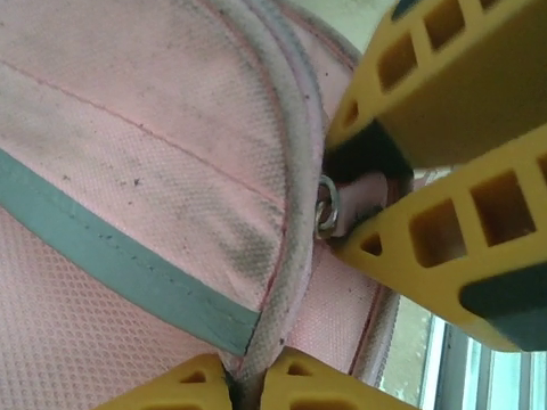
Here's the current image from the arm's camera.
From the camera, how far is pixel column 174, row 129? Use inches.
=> The camera is 3.2 inches from pixel column 174, row 129.
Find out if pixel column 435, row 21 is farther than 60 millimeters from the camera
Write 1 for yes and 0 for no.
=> 1
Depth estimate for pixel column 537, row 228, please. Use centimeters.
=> About 6.4 centimeters.
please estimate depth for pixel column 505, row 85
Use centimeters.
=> About 8.9 centimeters from the camera.
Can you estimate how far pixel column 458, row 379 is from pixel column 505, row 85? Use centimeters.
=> Just about 22.8 centimeters.
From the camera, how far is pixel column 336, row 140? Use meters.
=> It's roughly 0.105 meters from the lens.
